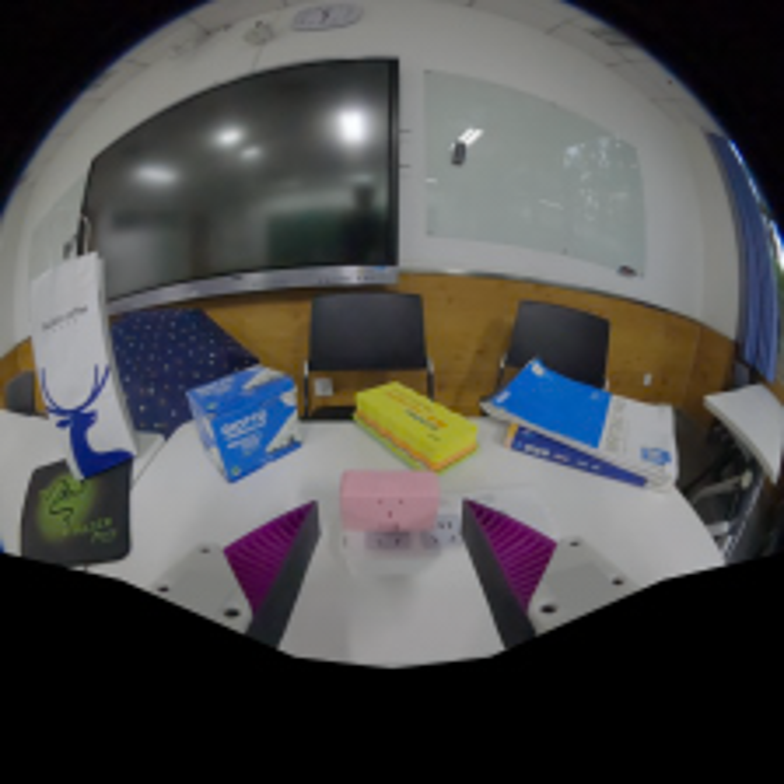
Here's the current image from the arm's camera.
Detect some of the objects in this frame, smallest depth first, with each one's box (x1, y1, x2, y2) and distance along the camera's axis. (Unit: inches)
- pink box: [340, 469, 441, 532]; 7.6 in
- blue and white box: [186, 364, 301, 483]; 11.6 in
- yellow box: [357, 382, 480, 472]; 13.3 in
- blue book: [504, 424, 648, 486]; 14.5 in
- blue book: [490, 360, 612, 448]; 17.4 in
- black chair: [497, 301, 609, 388]; 42.7 in
- black chair: [304, 294, 434, 420]; 43.6 in

